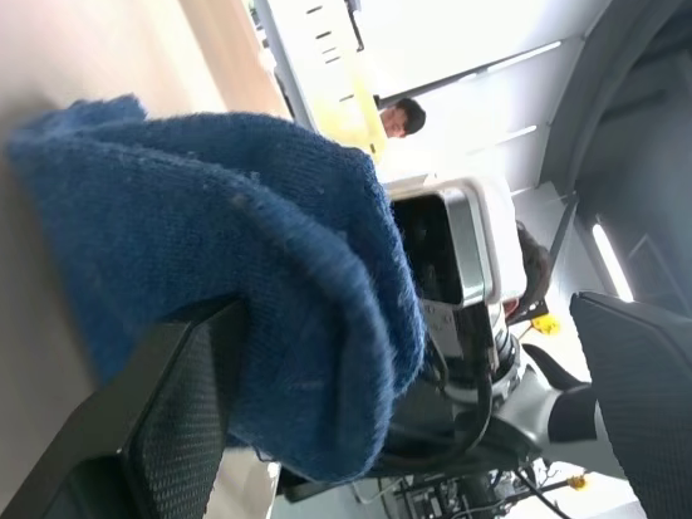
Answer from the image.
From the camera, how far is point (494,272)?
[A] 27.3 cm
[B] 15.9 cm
B
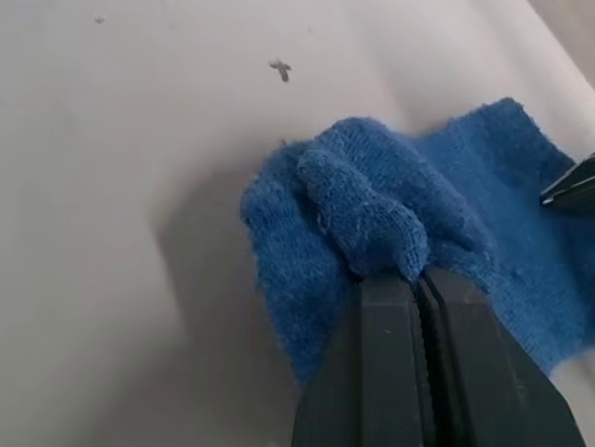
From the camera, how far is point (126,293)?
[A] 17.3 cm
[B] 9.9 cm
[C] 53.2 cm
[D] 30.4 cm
B
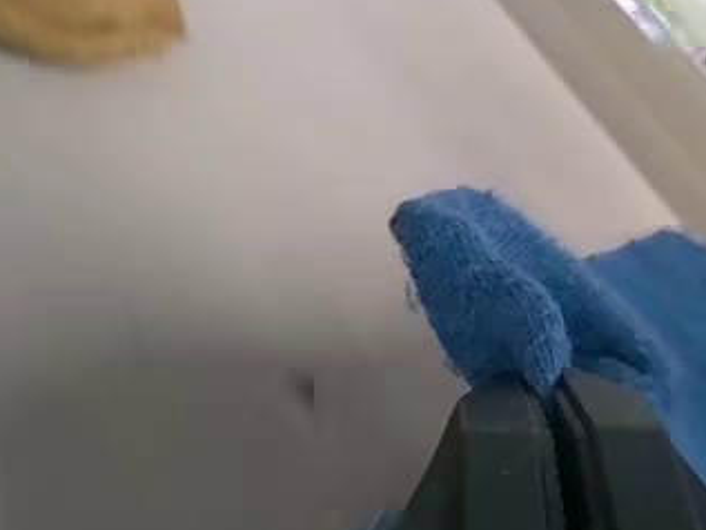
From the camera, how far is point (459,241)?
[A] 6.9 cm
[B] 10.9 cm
B
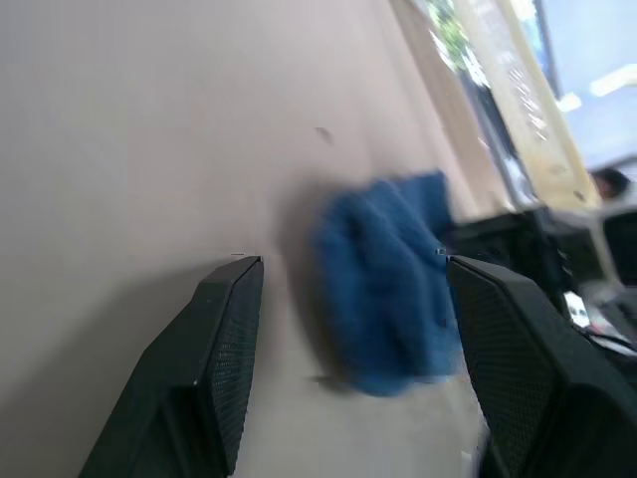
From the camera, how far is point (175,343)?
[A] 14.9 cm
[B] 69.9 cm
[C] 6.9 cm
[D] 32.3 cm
C
